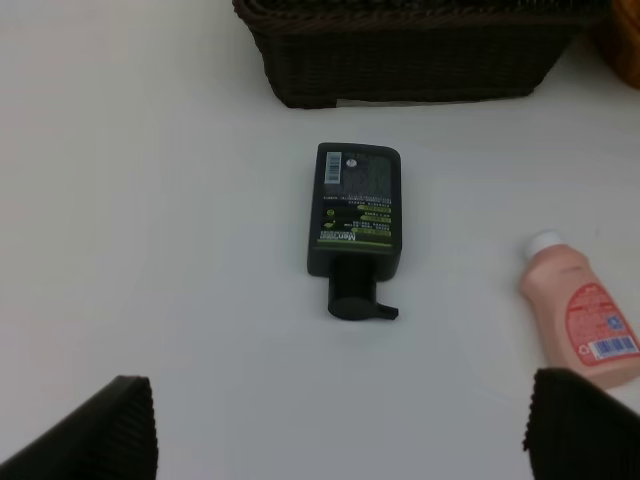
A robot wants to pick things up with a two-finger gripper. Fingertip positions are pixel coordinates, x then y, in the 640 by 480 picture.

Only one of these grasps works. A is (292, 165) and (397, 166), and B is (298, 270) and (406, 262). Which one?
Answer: B

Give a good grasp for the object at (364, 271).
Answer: [[294, 229], [410, 239]]

